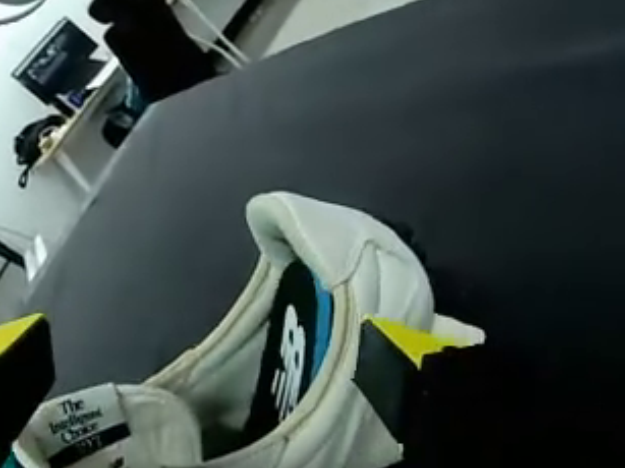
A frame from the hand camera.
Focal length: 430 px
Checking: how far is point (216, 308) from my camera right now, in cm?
34.1 centimetres.

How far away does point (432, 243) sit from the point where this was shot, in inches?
9.8 inches.

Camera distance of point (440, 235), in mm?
249 millimetres.

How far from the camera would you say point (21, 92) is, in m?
2.334 metres.

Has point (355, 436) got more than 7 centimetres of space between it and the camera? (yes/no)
Yes.

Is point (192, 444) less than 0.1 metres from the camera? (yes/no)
No.

